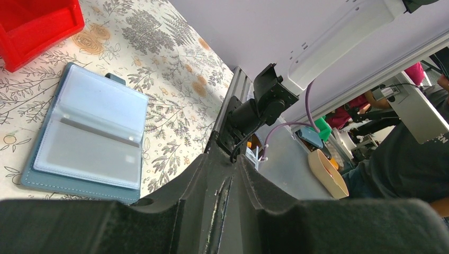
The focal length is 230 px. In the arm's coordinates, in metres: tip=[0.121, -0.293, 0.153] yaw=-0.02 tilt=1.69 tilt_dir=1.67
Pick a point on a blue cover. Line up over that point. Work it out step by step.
Blue cover: pixel (38, 179)
Where the gripper would land: (115, 229)
Gap right in the picture ≈ -0.077 m
Gap up in the picture ≈ 0.011 m
Picture right, in the arm's axes = (cos(yaw), sin(yaw)) = (cos(-0.02), sin(-0.02)) = (1.000, -0.020)
Picture up, in the arm's axes = (-sin(yaw), cos(yaw)) = (0.020, 1.000)
Move = gap right × picture right + gap up × picture up = -0.077 × (1.000, -0.020) + 0.011 × (0.020, 1.000) = (-0.077, 0.013) m
Goal = tip + move = (0.121, -0.293) + (-0.077, 0.013) = (0.044, -0.280) m
Distance to move = √((-0.077)² + 0.013²) = 0.078 m
Lined up already (within 0.02 m)? 0.078 ≥ 0.02, so no
